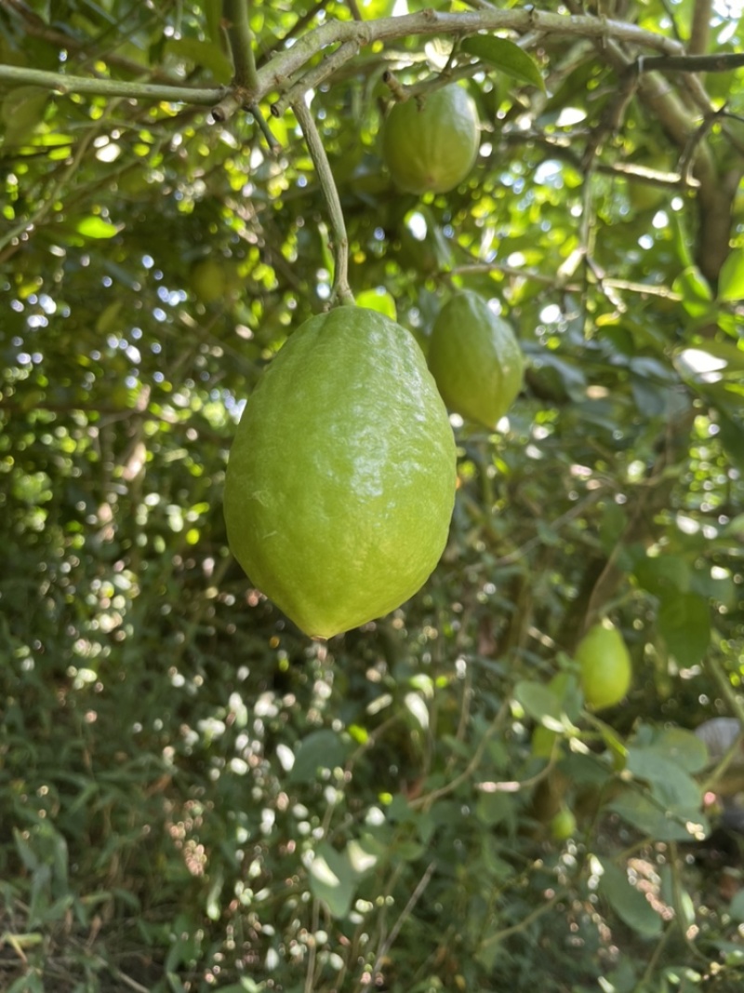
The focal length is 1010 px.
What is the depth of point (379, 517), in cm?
35.9
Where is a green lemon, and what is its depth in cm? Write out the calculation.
Pixel: (340, 473)
Edges: (325, 637), (358, 309)
Size in the image = sqrt((358 - 325)^2 + (637 - 309)^2) = 330 px
Actual size: about 11.9 cm
Depth = focal length * actual size / size in the image = 1010 * 11.9 / 330 = 36.4 cm
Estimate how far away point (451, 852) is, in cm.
75.1
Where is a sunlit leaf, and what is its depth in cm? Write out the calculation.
Pixel: (685, 626)
Edges: (680, 593), (692, 664)
Size in the image = sqrt((692 - 680)^2 + (664 - 593)^2) = 72 px
Actual size: about 4.9 cm
Depth = focal length * actual size / size in the image = 1010 * 4.9 / 72 = 68.7 cm
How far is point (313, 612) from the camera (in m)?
0.368
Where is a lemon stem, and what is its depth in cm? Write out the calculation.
Pixel: (331, 204)
Edges: (303, 100), (350, 302)
Size in the image = sqrt((350 - 303)^2 + (302 - 100)^2) = 207 px
Actual size: about 7.3 cm
Depth = focal length * actual size / size in the image = 1010 * 7.3 / 207 = 35.6 cm
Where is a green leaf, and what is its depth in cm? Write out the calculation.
Pixel: (657, 817)
Edges: (611, 802), (707, 833)
Size in the image = sqrt((707 - 611)^2 + (833 - 802)^2) = 101 px
Actual size: about 6.2 cm
Depth = focal length * actual size / size in the image = 1010 * 6.2 / 101 = 62.0 cm
